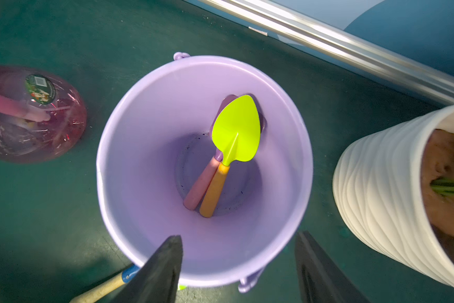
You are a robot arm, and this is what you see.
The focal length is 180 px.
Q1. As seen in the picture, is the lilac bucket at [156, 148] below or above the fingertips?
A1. above

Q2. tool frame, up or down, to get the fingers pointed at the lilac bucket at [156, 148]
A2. down

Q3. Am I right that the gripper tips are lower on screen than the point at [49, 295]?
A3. no

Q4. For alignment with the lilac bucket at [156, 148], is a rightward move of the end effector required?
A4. no

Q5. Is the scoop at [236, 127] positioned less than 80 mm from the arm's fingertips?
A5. no

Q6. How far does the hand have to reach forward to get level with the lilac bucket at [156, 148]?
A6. about 160 mm

